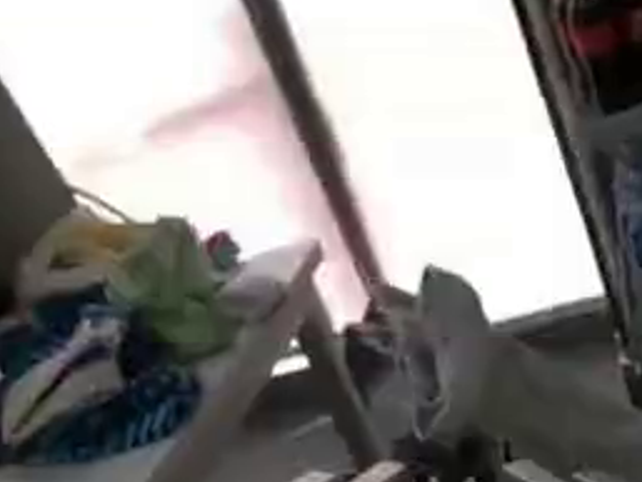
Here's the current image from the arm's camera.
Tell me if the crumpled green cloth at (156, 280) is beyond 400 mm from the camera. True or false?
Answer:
True.
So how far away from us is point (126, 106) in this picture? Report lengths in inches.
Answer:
Around 88.1 in.
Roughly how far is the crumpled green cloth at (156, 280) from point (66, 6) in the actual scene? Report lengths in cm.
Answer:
Around 149.9 cm.
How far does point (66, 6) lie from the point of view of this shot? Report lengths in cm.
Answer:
Around 216.7 cm.
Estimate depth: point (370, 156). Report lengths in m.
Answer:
Around 2.080 m.
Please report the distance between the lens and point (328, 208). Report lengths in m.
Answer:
Around 2.149 m.
